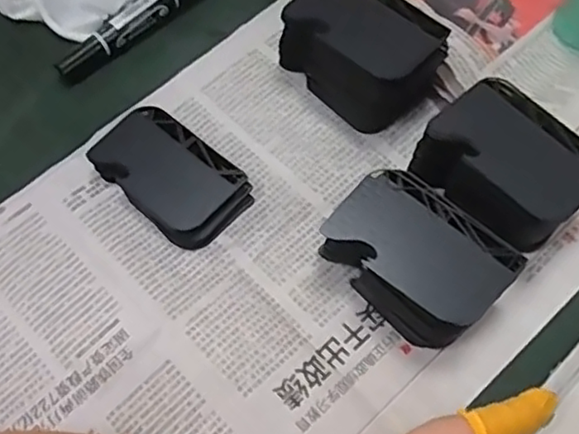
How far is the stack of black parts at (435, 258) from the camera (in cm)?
33.3
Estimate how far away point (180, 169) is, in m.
0.36
